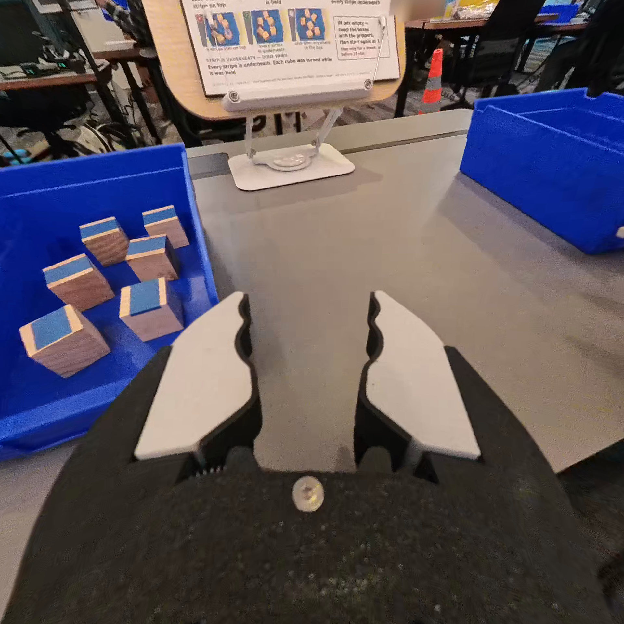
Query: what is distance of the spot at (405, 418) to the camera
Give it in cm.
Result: 6.7 cm
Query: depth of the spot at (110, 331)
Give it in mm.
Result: 262 mm
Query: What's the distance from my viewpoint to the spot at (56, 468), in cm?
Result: 18.6 cm
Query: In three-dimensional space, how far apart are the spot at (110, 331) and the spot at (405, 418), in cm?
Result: 29.8 cm
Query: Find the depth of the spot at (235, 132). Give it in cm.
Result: 162.4 cm
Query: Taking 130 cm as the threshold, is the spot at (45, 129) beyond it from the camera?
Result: yes
